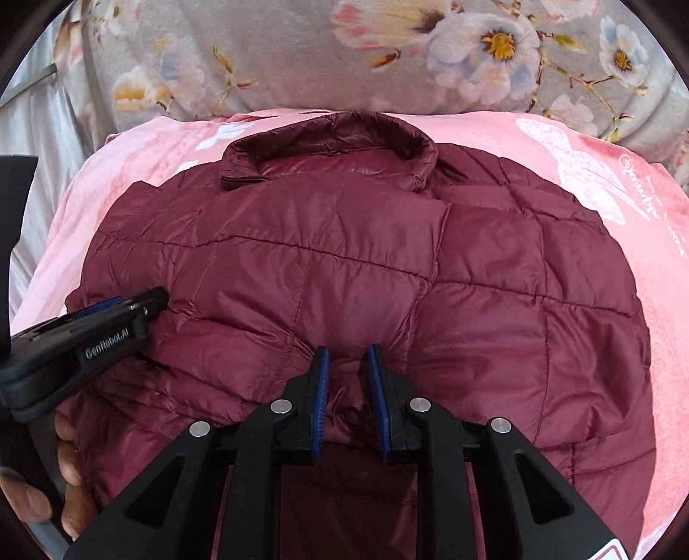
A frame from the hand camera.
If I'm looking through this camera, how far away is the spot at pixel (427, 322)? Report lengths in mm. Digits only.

119

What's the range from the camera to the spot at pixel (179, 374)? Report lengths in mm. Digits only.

118

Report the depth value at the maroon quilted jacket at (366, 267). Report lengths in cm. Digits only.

13.3

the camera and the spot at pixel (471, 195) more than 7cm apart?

Yep

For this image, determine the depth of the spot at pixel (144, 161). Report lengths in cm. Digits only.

34.1

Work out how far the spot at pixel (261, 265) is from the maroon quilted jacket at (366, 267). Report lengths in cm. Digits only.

5.7

